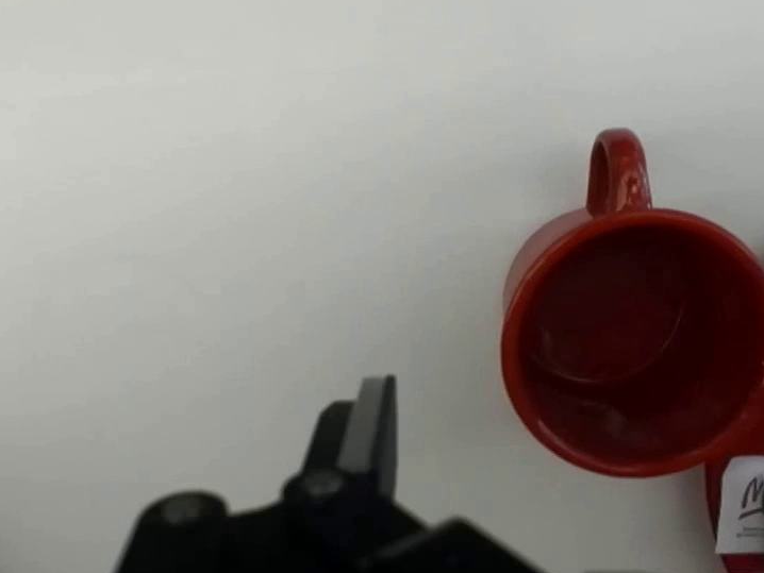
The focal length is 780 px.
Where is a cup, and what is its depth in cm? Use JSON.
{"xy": [641, 327], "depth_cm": 32.4}
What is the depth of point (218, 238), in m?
0.33
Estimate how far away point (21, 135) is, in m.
0.32
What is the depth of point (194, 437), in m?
0.35
